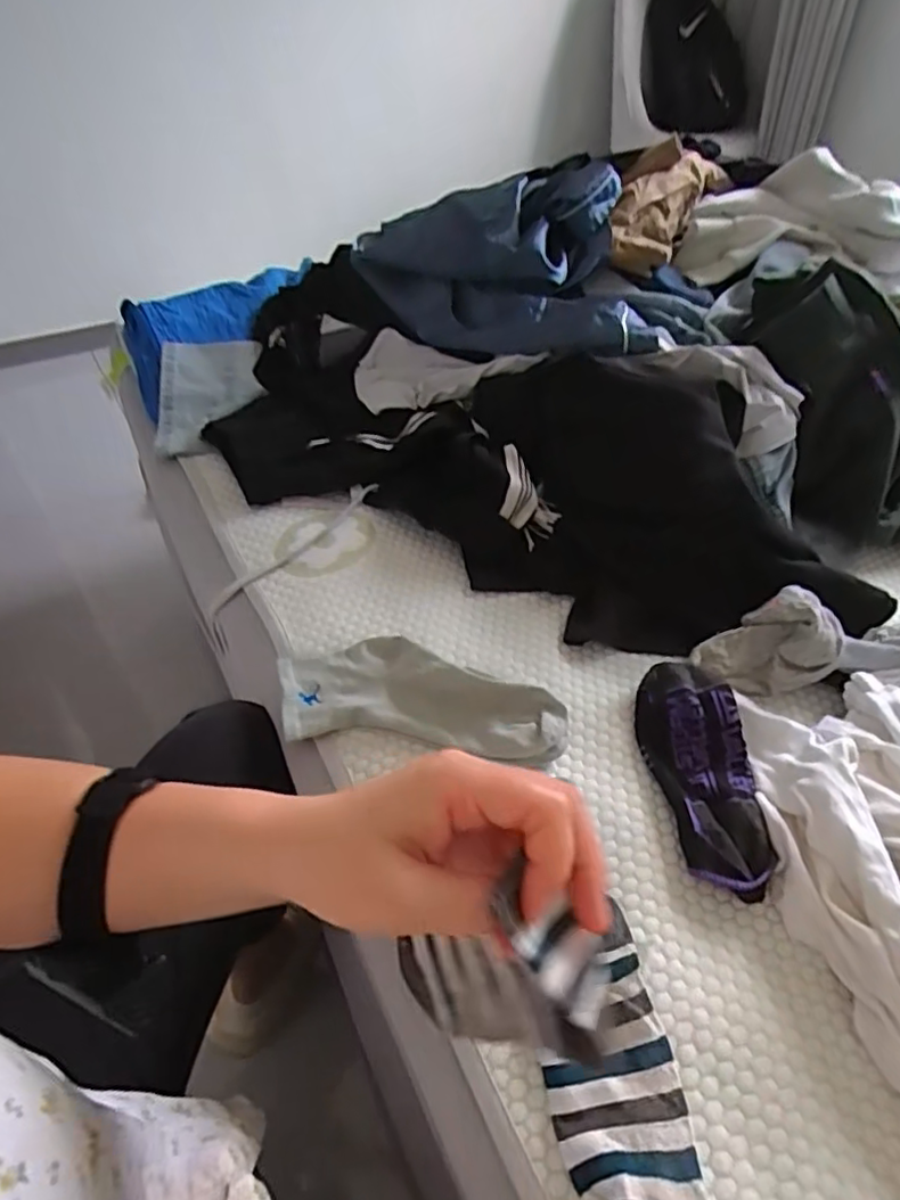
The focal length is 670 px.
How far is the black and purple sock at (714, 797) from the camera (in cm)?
49.9
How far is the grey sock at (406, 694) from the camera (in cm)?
53.6
